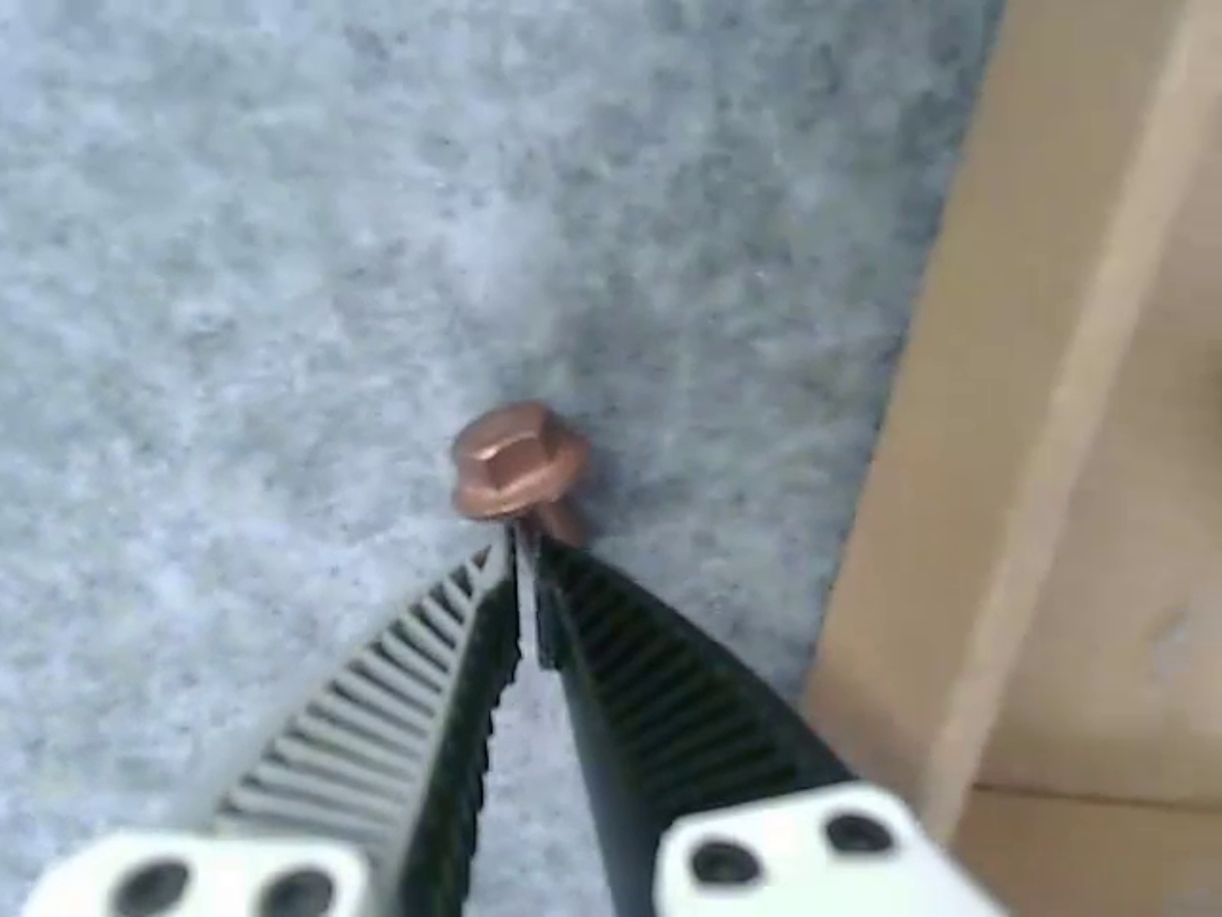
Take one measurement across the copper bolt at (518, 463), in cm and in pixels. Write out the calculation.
Real span ≈ 1.5 cm
Endpoints: (515, 518), (523, 402)
Span in the image = sqrt((523 - 515)^2 + (518 - 402)^2) = 116 px
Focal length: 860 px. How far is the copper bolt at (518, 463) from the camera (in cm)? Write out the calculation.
Distance = focal length * real span / span in the image = 860 * 1.5 / 116 = 11.1 cm
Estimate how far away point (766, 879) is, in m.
0.070
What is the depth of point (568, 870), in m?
0.155
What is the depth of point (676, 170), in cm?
11.6
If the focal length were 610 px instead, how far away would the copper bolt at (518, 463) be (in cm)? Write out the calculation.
Distance = focal length * real span / span in the image = 610 * 1.5 / 116 = 7.9 cm
